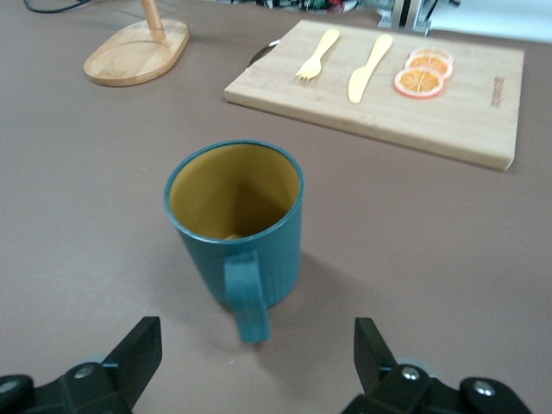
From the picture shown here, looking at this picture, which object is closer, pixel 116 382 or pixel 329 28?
pixel 116 382

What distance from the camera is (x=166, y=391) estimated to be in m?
0.214

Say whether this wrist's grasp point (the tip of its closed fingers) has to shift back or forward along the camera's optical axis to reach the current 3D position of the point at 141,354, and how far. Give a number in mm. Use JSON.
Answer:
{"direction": "back", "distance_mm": 33}

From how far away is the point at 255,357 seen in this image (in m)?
0.225

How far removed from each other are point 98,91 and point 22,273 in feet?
0.968

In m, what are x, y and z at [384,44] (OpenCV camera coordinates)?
(0.150, -0.236, 0.471)

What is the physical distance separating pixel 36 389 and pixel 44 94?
1.646ft

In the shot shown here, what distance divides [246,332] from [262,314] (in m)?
0.022

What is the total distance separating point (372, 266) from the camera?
0.869 ft

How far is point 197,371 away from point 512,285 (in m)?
0.237

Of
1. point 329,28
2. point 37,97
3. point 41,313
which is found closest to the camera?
point 41,313

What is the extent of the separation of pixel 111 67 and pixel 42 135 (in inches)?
6.01

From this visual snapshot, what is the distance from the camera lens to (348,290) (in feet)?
0.830

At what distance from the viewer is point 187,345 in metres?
0.233

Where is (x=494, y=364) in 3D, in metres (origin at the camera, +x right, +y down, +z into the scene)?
(0.139, 0.099, 0.214)

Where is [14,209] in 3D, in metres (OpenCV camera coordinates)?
(-0.261, -0.002, 0.327)

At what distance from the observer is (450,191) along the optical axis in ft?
1.026

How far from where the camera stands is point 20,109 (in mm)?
451

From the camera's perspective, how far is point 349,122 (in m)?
0.370

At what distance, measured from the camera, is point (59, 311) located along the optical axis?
25.4 cm

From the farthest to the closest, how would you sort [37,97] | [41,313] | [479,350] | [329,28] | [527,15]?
[527,15] → [329,28] → [37,97] → [41,313] → [479,350]

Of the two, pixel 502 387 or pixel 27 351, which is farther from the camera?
pixel 27 351

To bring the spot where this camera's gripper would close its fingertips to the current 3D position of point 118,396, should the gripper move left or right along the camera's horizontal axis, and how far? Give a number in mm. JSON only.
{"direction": "left", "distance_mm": 33}

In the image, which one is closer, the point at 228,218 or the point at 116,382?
the point at 116,382

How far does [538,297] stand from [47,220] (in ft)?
1.379

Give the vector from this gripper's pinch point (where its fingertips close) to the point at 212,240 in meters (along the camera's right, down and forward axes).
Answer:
(-0.023, -0.047, 0.006)

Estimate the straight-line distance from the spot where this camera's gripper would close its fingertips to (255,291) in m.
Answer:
0.022
